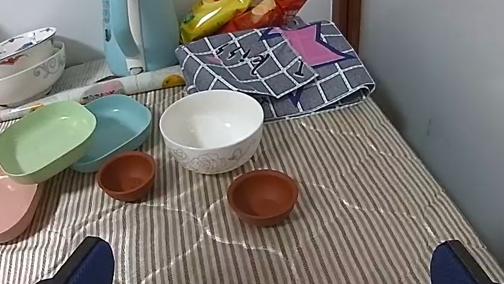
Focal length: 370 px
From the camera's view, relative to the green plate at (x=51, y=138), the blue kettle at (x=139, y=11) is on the right.
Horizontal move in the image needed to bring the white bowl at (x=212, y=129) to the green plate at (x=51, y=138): left.
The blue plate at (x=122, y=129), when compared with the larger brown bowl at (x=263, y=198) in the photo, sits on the left.
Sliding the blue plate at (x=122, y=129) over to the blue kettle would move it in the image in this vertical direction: up.
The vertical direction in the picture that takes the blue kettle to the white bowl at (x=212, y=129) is down.
